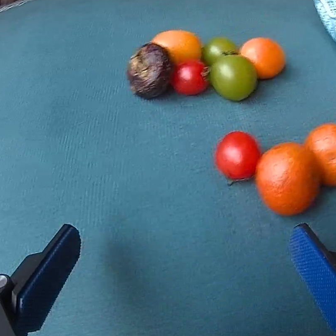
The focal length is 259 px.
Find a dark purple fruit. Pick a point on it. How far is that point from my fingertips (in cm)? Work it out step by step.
Where the fingertips would meet: pixel (182, 223), depth ≈ 13.1 cm
Dark purple fruit: pixel (149, 71), depth ≈ 17.1 cm
Forward = object depth - fingertip depth = 17.1 - 13.1 = 4.0 cm
Right of the fingertips ≈ -2.3 cm
Down from the fingertips ≈ -9.3 cm
Distance = √(forward² + right² + down²) = √(4.0² + (-2.3)² + (-9.3)²) = 10.4 cm
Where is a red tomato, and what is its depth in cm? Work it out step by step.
Position in the image: (189, 76)
Opposite edges: (185, 61), (192, 95)
Span in the image = √((192 - 185)² + (95 - 61)²) = 35 px
True span ≈ 2.6 cm
Depth = focal length · true span / span in the image = 259 · 2.6 / 35 = 19.2 cm
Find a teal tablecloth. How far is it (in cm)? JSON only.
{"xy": [60, 153], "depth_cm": 15.7}
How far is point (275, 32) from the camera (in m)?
0.27
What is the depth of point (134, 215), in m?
0.14
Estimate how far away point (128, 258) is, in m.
0.12
